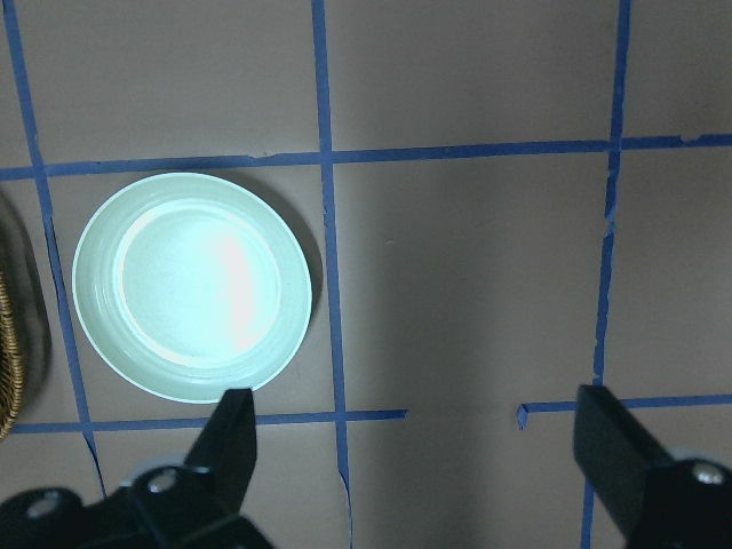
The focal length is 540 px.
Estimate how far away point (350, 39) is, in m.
0.422
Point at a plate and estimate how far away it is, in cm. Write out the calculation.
Pixel: (191, 280)
Edges: (80, 320), (302, 252)
Span in the image = √((302 - 80)² + (320 - 252)²) = 232 px
Physical span ≈ 19.9 cm
Distance = focal length × physical span / span in the image = 540 × 19.9 / 232 = 46.3 cm
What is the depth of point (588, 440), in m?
0.138
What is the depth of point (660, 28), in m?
0.422
